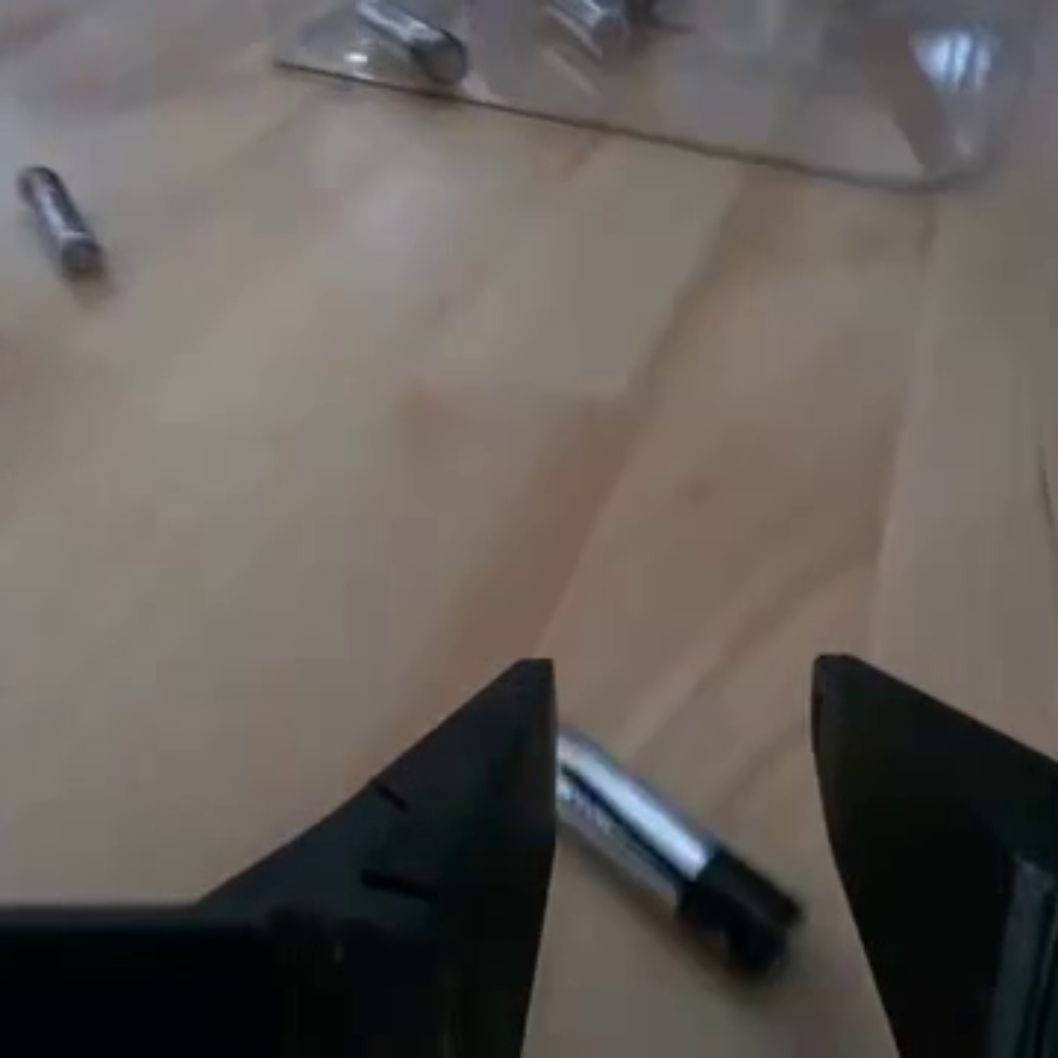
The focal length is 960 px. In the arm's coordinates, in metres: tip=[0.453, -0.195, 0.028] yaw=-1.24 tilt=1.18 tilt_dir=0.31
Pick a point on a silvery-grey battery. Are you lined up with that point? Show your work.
Silvery-grey battery: at (445, 45)
Where the gripper would land if lowered vertically: (651, 813)
Error right in the image ≈ -0.053 m
Error up in the image ≈ 0.239 m
Image right, in the arm's axes = (cos(yaw), sin(yaw)) = (cos(-1.24), sin(-1.24)) = (0.325, -0.946)
Image up, in the arm's axes = (-sin(yaw), cos(yaw)) = (0.946, 0.325)
Move = error right × image right + error up × image up = -0.053 × (0.325, -0.946) + 0.239 × (0.946, 0.325) = (0.209, 0.128) m
Goal = tip + move = (0.453, -0.195) + (0.209, 0.128) = (0.662, -0.067) m
Length of the move = √(0.209² + 0.128²) = 0.245 m
Lined up (within 0.02 m)? 0.245 ≥ 0.02, so no
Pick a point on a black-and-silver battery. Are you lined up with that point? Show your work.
Black-and-silver battery: at (674, 862)
Where the gripper would land if lowered vertically: (651, 813)
Error right in the image ≈ 0.003 m
Error up in the image ≈ -0.006 m
Image right, in the arm's axes = (cos(yaw), sin(yaw)) = (cos(-1.24), sin(-1.24)) = (0.325, -0.946)
Image up, in the arm's axes = (-sin(yaw), cos(yaw)) = (0.946, 0.325)
Move = error right × image right + error up × image up = 0.003 × (0.325, -0.946) + (-0.006) × (0.946, 0.325) = (-0.005, -0.005) m
Goal = tip + move = (0.453, -0.195) + (-0.005, -0.005) = (0.448, -0.200) m
Length of the move = √((-0.005)² + (-0.005)²) = 0.007 m
Lined up (within 0.02 m)? 0.007 < 0.02, so yes
